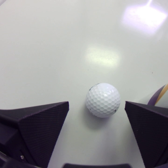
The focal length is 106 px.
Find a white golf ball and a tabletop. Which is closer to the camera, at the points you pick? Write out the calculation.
White golf ball: pixel (103, 100), depth ≈ 10.4 cm
Tabletop: pixel (45, 58), depth ≈ 16.4 cm
Comparison: 10.4 < 16.4
Closer: white golf ball
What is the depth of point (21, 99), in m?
0.135
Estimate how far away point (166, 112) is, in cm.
5.6
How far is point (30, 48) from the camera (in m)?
0.168
